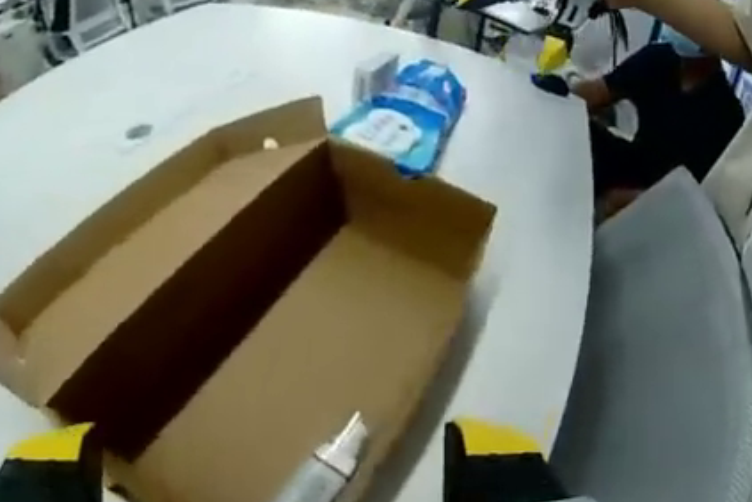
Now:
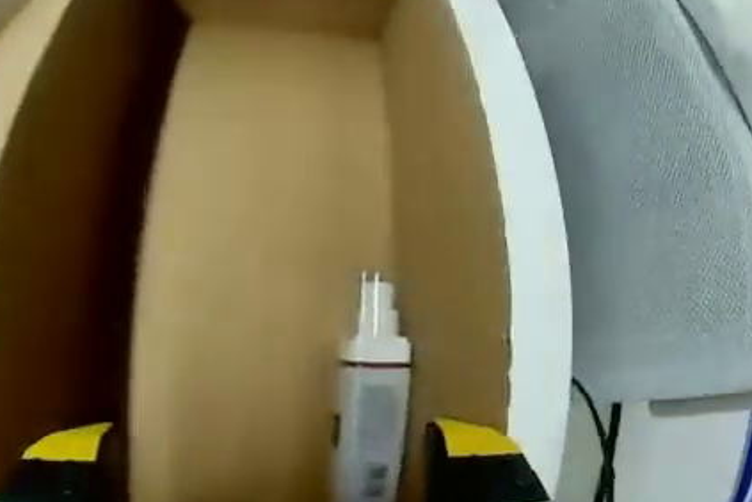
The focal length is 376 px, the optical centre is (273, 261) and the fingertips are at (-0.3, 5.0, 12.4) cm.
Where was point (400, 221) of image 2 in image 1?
[399, 397]
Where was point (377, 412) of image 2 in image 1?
[311, 493]
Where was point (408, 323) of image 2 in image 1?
[362, 454]
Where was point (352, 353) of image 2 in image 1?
[322, 452]
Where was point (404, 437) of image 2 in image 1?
out of view
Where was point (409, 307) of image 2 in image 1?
[369, 447]
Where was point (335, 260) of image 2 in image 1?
[345, 404]
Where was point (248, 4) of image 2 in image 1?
[383, 224]
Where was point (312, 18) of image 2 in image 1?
[419, 250]
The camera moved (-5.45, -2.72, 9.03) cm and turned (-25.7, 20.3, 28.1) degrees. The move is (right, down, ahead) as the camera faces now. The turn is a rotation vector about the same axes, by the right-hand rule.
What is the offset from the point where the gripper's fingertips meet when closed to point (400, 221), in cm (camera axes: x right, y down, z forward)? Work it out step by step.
In image 1: (399, 397)
Lens distortion: too large to triangulate
Depth ≈ 17.3 cm
Right of the camera ≈ 6.1 cm
Down from the camera ≈ -1.9 cm
Offset = (right, down, depth) - fingertips = (6.1, -1.9, 17.3) - (-0.3, 5.0, 12.4) = (6.4, -6.9, 4.9) cm
If I closed now, would that point be between the fingertips? no
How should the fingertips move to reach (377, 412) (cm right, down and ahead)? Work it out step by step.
In image 1: (311, 493)
Lens distortion: too large to triangulate
Depth ≈ 13.8 cm
Right of the camera ≈ 4.2 cm
Down from the camera ≈ 6.0 cm
Offset = (right, down, depth) - fingertips = (4.2, 6.0, 13.8) - (-0.3, 5.0, 12.4) = (4.5, 1.0, 1.4) cm
If I closed now, would that point be between the fingertips? maybe
